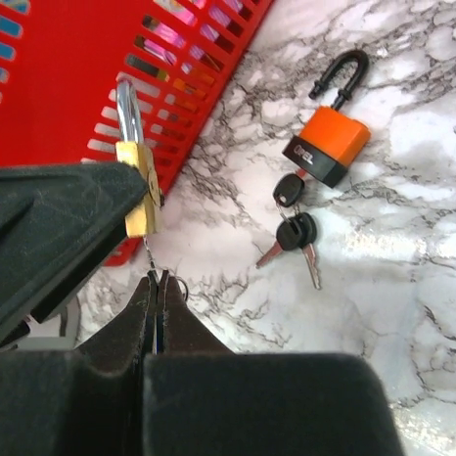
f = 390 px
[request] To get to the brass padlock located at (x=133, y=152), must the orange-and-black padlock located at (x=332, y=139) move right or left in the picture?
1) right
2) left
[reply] 2)
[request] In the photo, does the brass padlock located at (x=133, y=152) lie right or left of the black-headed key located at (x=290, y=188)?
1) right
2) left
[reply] 2)
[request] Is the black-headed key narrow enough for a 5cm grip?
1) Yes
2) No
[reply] 1)
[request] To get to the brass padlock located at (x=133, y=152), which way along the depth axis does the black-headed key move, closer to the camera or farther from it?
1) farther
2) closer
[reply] 2)
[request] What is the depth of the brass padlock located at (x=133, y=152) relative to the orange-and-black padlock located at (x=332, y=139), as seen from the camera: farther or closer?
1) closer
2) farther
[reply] 1)
